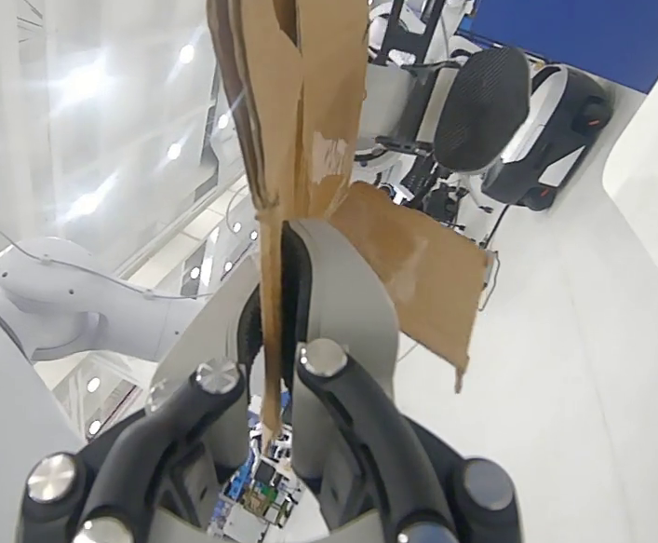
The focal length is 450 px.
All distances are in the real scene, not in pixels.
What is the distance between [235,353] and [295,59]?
0.225ft

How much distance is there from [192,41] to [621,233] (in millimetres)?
5171

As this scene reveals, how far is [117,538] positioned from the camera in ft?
0.186

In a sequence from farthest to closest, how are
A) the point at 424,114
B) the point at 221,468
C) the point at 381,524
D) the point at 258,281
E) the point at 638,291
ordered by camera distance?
the point at 638,291, the point at 424,114, the point at 258,281, the point at 221,468, the point at 381,524

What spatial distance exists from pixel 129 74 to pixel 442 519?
5.334 metres

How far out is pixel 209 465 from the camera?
0.082 m

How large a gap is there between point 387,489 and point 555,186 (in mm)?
2619

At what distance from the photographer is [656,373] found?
140.3 cm

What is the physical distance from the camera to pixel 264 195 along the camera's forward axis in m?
0.100

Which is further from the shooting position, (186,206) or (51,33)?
(186,206)

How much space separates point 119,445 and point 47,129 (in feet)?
15.445

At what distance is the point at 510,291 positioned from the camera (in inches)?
101.99

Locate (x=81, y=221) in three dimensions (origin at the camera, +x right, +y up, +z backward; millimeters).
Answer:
(-2767, 572, -4689)

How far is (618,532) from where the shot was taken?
4.153ft

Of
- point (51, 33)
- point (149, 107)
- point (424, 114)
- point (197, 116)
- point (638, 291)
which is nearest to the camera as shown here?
point (424, 114)

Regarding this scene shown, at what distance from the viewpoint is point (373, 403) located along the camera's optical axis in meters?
0.081

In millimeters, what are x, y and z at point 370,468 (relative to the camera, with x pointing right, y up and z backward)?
(7, -31, -73)

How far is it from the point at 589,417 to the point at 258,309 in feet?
5.793

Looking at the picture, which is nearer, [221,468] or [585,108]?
[221,468]

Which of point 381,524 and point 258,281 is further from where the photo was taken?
point 258,281

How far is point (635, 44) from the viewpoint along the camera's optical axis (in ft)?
3.957

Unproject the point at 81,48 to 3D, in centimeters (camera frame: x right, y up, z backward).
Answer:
(-228.8, 211.1, -377.3)

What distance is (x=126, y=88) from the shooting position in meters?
4.480
